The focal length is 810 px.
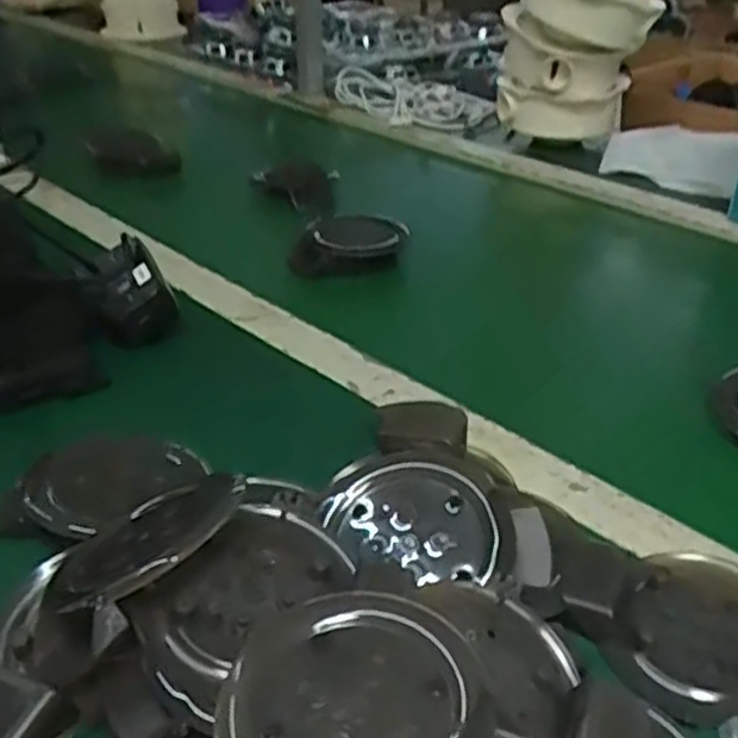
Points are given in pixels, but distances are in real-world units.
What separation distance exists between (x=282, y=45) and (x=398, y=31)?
17.2 centimetres

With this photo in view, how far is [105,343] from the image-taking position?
21.00 inches

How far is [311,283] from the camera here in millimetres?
686

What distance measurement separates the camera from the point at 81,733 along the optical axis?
299 mm

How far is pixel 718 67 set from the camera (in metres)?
1.054

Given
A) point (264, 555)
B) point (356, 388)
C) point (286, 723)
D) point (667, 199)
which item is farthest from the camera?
point (667, 199)

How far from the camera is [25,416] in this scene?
1.657ft

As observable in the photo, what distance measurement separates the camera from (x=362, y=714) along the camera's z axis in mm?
257

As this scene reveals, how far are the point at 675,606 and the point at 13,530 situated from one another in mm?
316

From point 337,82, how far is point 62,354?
70.5 cm

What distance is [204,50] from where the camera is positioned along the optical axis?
1319 mm

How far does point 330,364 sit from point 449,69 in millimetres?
849

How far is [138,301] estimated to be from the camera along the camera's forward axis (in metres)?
0.553

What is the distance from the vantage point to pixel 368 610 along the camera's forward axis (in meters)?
0.287

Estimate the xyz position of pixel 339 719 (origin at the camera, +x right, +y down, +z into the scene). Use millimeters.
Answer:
(-10, 115, 257)

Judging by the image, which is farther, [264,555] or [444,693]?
[264,555]

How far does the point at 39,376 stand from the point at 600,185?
597 millimetres

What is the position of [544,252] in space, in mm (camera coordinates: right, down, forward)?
(205, -134, 949)

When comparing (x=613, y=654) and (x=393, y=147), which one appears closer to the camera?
(x=613, y=654)

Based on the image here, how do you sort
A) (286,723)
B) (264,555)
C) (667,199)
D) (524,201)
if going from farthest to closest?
(524,201) > (667,199) > (264,555) > (286,723)

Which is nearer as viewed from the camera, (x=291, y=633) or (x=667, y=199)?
(x=291, y=633)

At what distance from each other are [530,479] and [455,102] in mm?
761

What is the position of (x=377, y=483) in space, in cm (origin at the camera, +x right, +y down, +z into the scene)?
(0.4, 5.2, 35.9)
